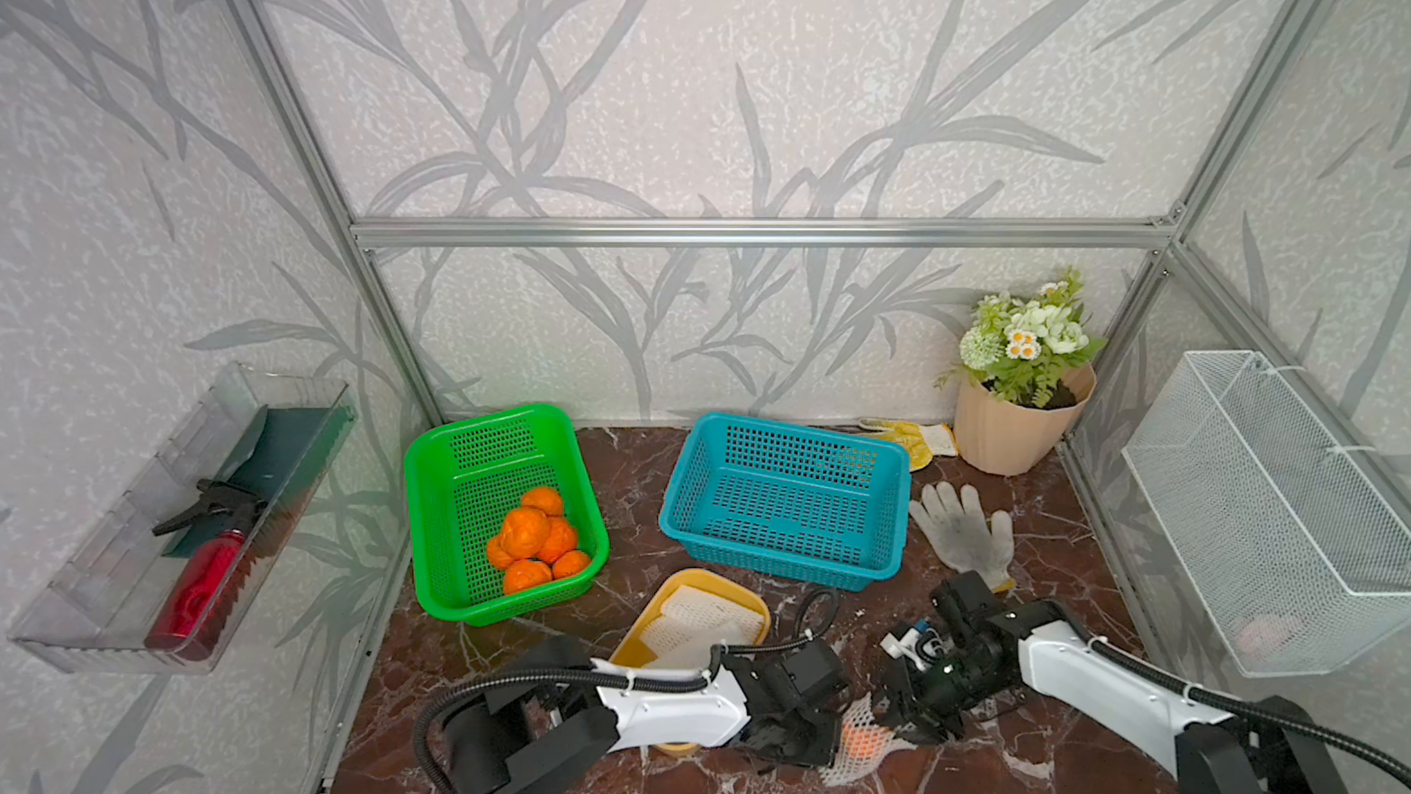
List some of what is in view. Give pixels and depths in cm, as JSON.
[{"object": "dark green trowel", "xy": [298, 448], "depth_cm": 70.0}, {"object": "beige ribbed flower pot", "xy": [997, 434], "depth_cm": 107.5}, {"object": "white green artificial flowers", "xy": [1030, 349], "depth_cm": 88.3}]
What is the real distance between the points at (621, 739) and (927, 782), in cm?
53.0
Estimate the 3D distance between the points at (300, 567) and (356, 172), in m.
0.539
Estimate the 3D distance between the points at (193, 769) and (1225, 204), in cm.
143.7
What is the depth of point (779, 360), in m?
1.170
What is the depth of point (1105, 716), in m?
0.546
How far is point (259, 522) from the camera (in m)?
0.632
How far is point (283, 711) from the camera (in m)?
0.850
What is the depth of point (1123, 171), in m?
0.913
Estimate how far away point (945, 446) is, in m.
1.183
